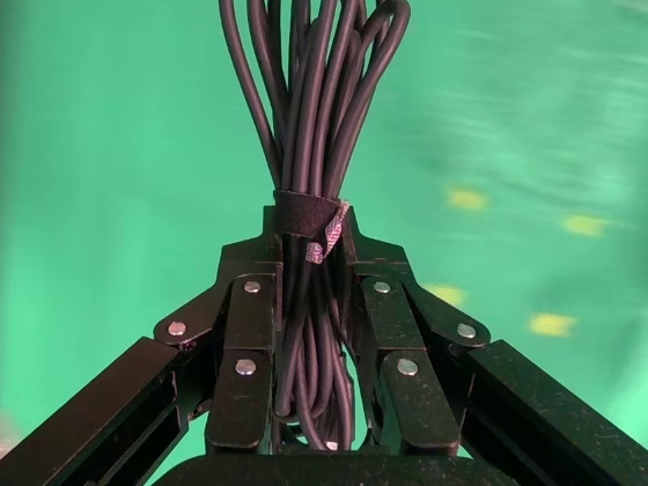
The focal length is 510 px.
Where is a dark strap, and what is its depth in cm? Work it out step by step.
Pixel: (306, 213)
Endpoints: (275, 210), (331, 221)
Size in the image = √((331 − 275)² + (221 − 210)²) = 57 px
Actual size ≈ 1.6 cm
Distance = focal length × actual size ÷ size in the image = 510 × 1.6 ÷ 57 = 14.3 cm
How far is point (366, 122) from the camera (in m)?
0.290
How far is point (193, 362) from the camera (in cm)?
10.5
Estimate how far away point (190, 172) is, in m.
0.328
